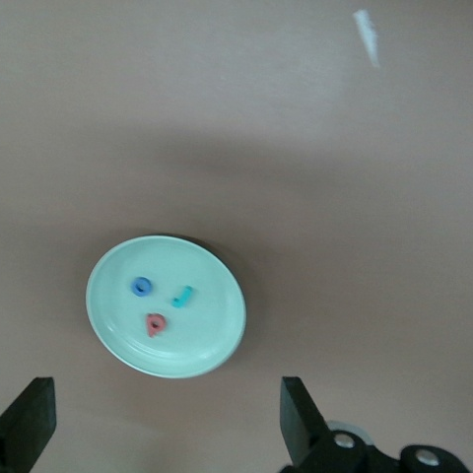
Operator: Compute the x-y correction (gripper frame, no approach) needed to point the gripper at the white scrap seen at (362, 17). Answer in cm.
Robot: right: 17.0 centimeters and up: 25.6 centimeters
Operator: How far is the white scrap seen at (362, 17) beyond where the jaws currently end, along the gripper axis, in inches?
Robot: ~8.6 inches
